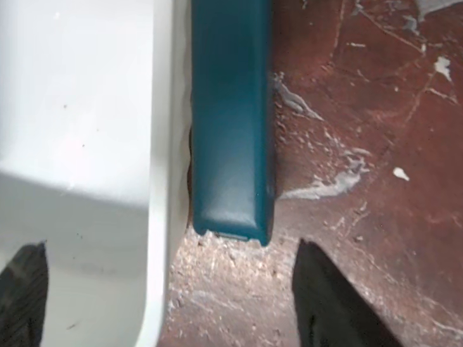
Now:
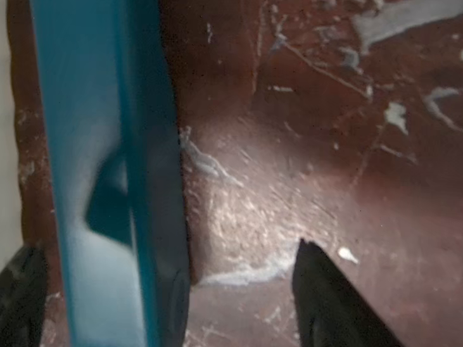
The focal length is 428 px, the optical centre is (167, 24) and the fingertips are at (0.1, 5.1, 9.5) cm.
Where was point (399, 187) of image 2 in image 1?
[443, 120]
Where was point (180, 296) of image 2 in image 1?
[270, 202]
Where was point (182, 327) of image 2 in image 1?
[271, 225]
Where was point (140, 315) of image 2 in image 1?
[252, 204]
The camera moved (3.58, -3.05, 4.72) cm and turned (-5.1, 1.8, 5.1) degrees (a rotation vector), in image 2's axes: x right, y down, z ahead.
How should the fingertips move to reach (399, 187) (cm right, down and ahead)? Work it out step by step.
Match in image 1: (443, 120)
Lens distortion: small
Without the rotation = (443, 120) rotated by (5.1, -1.8, -5.1) degrees = (426, 56)
Parallax in y = 56 - 187 = -131 px
Pixels from centre = 56 - 24 = 32 px
Depth = (focal length * move down - pixels from centre * move ahead) / parallax = (428 * (-3.05) - 32 * 4.72) / (-131) = (-1305.4 - 151.04) / (-131) = -1456.44 / (-131) = 11.1 cm
Right of the camera: about 6.1 cm
Down from the camera: about 4.0 cm
From the fingertips = (right, down, depth) - fingertips = (6.1, 4.0, 11.1) - (0.1, 5.1, 9.5) = (6.0, -1.1, 1.6) cm
If I closed now, would that point be between the fingertips? no
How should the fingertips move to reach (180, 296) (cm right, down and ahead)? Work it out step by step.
Match in image 1: (270, 202)
Lens distortion: small
Without the rotation = (270, 202) rotated by (5.1, -1.8, -5.1) degrees = (266, 149)
Parallax in y = 149 - 296 = -147 px
Pixels from centre = 149 - 24 = 125 px
Depth = (focal length * move down - pixels from centre * move ahead) / parallax = (428 * (-3.05) - 125 * 4.72) / (-147) = (-1305.4 - 590) / (-147) = -1895.4 / (-147) = 12.9 cm
Right of the camera: about 0.4 cm
Down from the camera: about 7.7 cm
From the fingertips = (right, down, depth) - fingertips = (0.4, 7.7, 12.9) - (0.1, 5.1, 9.5) = (0.3, 2.6, 3.4) cm
If I closed now, would that point be between the fingertips? no
